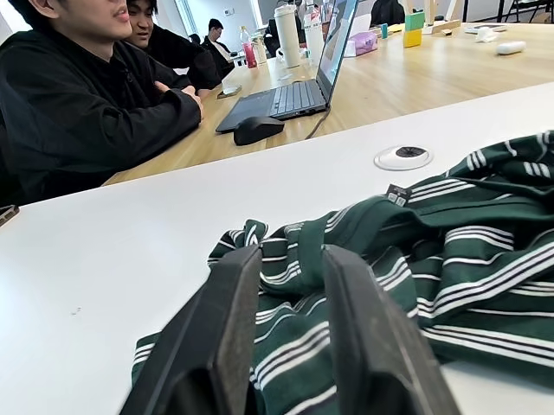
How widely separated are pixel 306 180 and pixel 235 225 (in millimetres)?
100

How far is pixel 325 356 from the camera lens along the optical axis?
0.130 meters

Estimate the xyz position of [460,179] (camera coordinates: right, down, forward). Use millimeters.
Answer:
(131, -34, 195)

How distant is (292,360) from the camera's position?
132 millimetres

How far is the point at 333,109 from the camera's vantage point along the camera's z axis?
51.8cm

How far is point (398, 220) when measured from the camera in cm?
15.8

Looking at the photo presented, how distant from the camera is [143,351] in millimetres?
179

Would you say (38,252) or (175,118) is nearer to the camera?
(38,252)

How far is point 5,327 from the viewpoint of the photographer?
9.13 inches

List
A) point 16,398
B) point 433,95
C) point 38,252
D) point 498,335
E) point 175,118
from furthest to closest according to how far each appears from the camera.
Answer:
point 175,118 > point 433,95 > point 38,252 > point 16,398 > point 498,335

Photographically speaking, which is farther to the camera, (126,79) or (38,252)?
(126,79)

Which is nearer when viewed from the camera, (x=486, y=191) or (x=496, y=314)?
(x=496, y=314)

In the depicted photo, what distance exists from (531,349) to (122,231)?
37.1 cm

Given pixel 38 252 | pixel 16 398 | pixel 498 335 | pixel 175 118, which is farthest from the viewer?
pixel 175 118

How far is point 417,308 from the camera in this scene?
0.139 meters

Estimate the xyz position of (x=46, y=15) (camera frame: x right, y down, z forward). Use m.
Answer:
(-0.515, -0.457, 0.551)

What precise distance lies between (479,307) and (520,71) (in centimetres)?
53.3

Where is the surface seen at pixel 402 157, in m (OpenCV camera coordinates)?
(0.134, -0.076, 0.295)

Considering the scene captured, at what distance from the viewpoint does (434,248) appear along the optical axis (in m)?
0.165

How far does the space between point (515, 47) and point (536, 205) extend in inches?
23.71

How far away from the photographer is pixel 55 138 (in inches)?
19.55

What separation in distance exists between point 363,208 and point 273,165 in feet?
0.698

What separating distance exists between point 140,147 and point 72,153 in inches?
4.81
